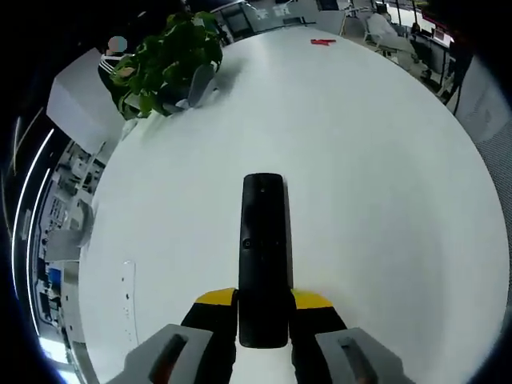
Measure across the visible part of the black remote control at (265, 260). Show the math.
Real span ≈ 3.5 cm
Opposite edges: (239, 260), (286, 260)
Apparent span = 286 - 239 = 47 px
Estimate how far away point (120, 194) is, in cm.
30.7
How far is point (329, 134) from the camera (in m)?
0.176
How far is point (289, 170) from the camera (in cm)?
17.3
